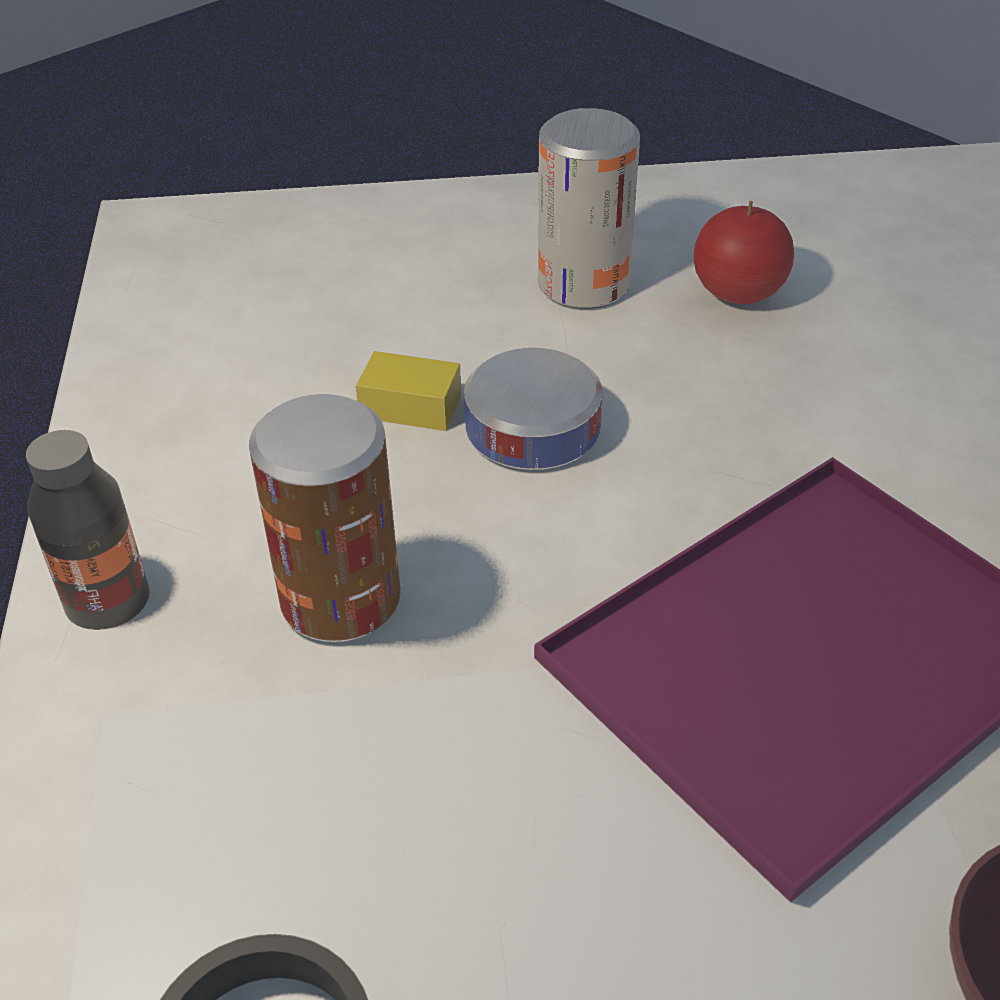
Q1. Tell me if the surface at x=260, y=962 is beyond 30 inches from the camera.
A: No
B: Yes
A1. A

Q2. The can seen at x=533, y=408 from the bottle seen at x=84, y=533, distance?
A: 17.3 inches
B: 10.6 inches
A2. B

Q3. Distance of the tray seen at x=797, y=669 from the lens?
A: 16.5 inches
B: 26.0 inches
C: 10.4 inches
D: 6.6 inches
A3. B

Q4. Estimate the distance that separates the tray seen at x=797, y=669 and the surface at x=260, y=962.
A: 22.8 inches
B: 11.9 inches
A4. B

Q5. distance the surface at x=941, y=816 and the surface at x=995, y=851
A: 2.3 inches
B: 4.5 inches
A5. A

